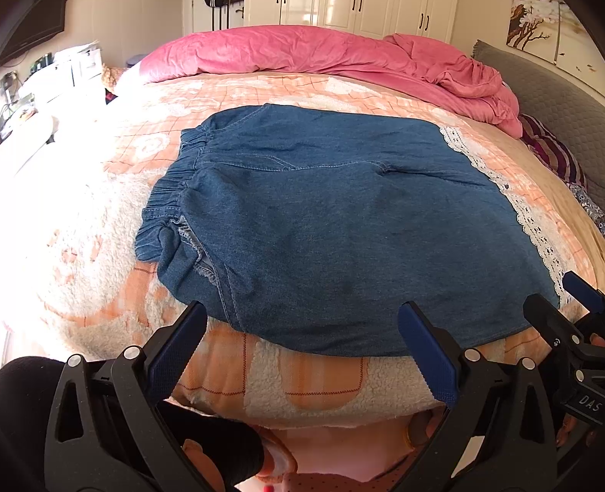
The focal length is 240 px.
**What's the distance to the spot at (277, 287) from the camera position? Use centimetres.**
13.2

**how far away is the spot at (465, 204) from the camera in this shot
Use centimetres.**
22.6

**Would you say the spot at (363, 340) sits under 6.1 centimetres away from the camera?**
nope

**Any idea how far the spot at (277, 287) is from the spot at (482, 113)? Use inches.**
42.1

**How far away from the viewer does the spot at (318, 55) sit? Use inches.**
24.8

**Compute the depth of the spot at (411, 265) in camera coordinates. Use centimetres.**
16.7

